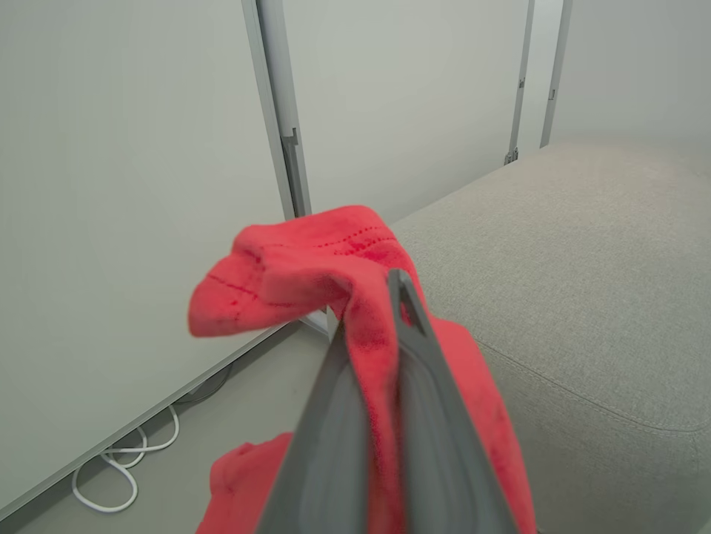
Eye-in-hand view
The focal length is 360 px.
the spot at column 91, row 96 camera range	0.505 meters
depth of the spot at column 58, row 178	0.511 meters
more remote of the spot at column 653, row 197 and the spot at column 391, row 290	the spot at column 653, row 197
